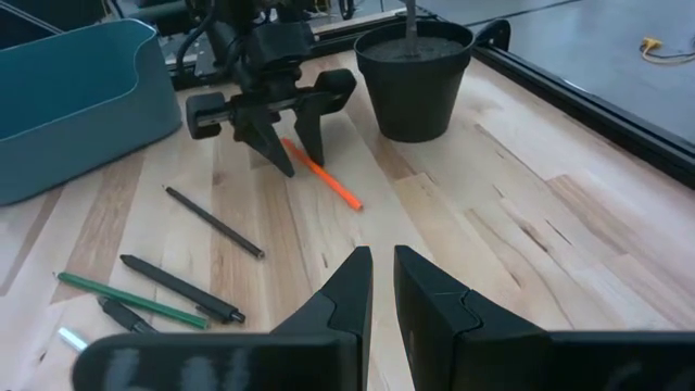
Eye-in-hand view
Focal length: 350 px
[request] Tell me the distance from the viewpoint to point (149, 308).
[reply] Approximately 27 cm
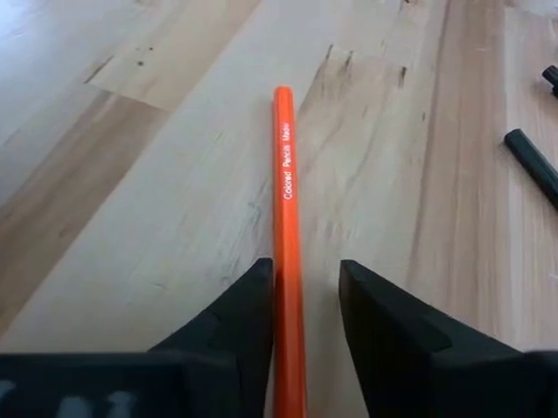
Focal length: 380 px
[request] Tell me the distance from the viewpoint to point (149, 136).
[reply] Approximately 10 cm
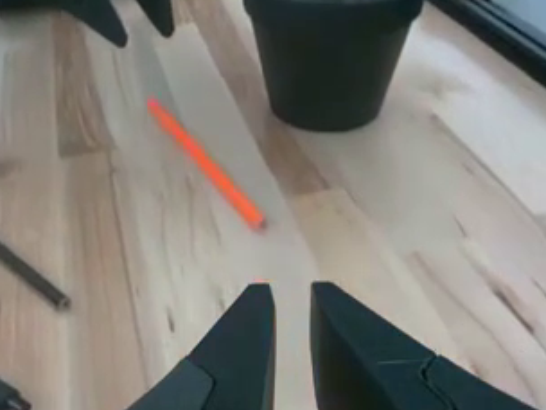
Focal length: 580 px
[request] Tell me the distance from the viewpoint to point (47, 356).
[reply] Approximately 27 cm
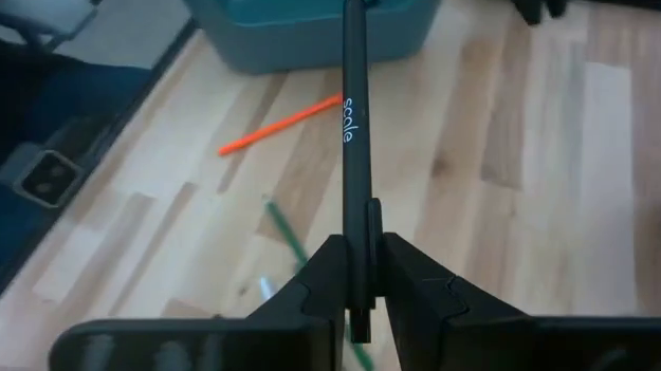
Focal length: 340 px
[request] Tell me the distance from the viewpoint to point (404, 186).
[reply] Approximately 32 cm
